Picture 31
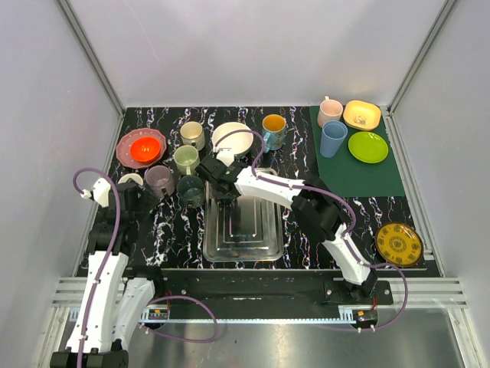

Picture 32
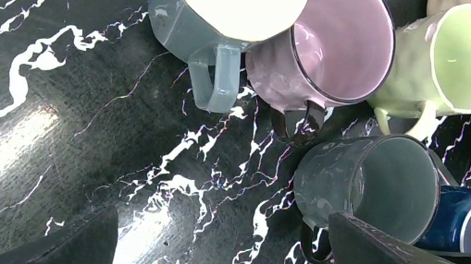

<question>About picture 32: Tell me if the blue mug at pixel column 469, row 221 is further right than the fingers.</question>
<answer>yes</answer>
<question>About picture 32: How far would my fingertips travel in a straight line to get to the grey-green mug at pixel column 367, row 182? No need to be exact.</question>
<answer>24cm</answer>
